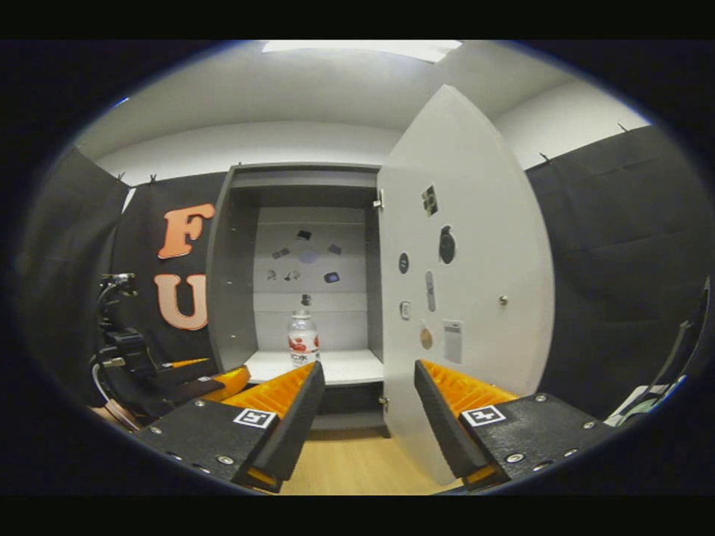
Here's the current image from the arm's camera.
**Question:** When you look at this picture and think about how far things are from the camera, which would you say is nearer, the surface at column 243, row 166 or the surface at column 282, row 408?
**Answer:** the surface at column 282, row 408

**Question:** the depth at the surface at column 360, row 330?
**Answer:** 762 mm

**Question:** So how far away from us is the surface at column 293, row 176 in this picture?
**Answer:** 544 mm

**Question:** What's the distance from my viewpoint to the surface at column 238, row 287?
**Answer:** 589 mm

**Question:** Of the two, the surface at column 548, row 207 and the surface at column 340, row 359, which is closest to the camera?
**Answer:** the surface at column 340, row 359

